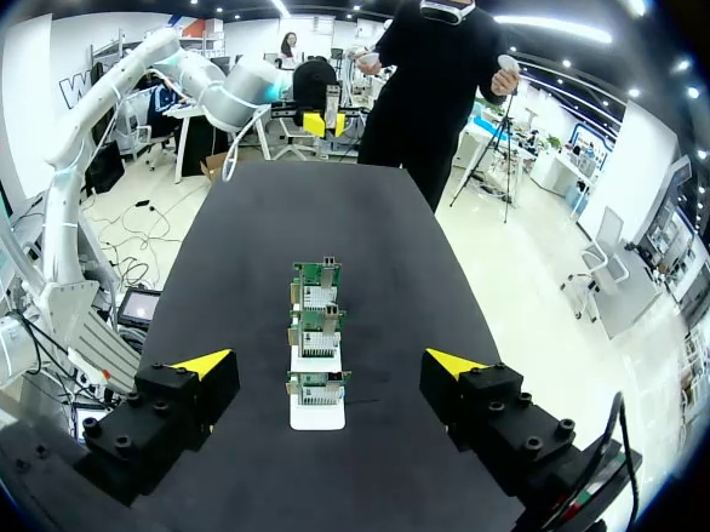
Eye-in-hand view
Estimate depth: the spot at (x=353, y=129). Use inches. 94.4 in
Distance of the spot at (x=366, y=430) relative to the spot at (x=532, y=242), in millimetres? 2715 mm
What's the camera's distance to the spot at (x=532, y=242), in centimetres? 223.5 cm
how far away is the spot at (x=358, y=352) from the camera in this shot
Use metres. 0.412 m
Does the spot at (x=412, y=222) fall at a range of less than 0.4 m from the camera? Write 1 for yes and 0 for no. 0
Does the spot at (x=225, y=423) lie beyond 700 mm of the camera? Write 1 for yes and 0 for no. 0
